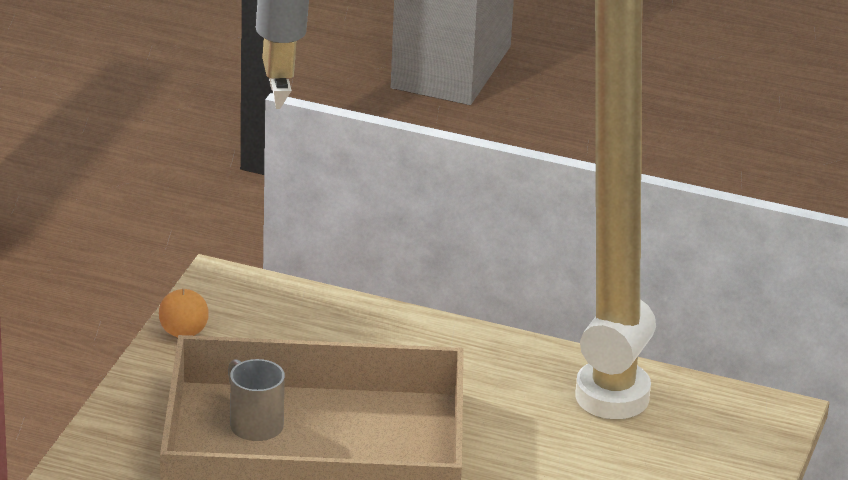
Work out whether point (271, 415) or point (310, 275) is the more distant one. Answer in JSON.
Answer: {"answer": "point (310, 275)"}
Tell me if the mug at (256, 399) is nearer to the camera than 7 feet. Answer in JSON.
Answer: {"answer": false}
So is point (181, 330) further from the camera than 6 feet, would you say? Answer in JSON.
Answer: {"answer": true}
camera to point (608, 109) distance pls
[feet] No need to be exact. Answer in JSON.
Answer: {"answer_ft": 12}
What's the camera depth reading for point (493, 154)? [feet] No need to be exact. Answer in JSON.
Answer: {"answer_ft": 14}
